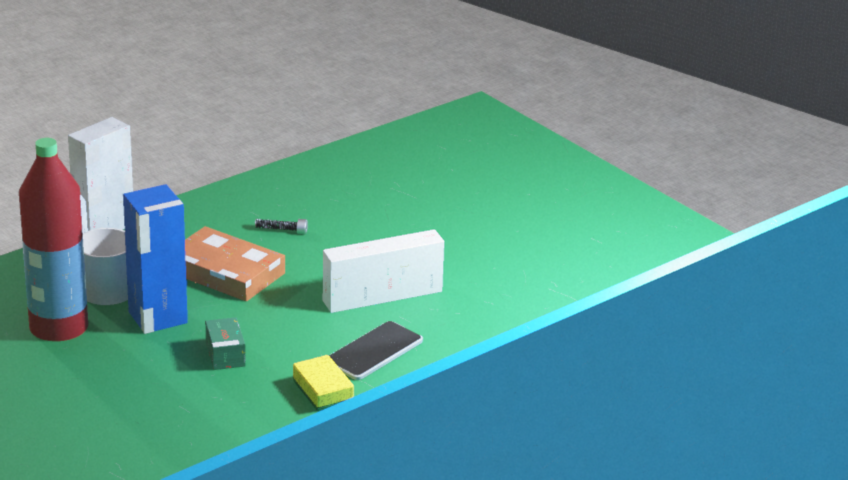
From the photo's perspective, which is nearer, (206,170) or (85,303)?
(85,303)

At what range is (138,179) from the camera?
493.1cm

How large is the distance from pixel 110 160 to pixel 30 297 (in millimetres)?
322

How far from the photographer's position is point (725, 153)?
5125 mm

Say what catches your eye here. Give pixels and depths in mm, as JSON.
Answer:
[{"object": "bolt", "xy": [283, 225], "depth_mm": 3423}, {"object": "box", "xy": [102, 170], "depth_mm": 3343}]

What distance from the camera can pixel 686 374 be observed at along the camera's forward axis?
115.08 inches

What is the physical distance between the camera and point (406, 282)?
10.682 ft

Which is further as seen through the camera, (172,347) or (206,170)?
(206,170)

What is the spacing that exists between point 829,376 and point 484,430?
2.350 ft

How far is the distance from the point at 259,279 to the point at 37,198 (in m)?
0.40

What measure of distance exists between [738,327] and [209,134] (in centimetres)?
241.1

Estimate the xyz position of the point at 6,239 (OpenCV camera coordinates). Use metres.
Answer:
(-0.925, -0.001, 4.679)

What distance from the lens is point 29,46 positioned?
18.147 feet

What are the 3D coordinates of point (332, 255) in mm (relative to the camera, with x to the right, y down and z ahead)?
(-139, 23, 3198)

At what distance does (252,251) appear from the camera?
3.31 meters

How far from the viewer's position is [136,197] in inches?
122.05

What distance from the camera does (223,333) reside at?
3.10 metres

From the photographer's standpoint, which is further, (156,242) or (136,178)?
(136,178)
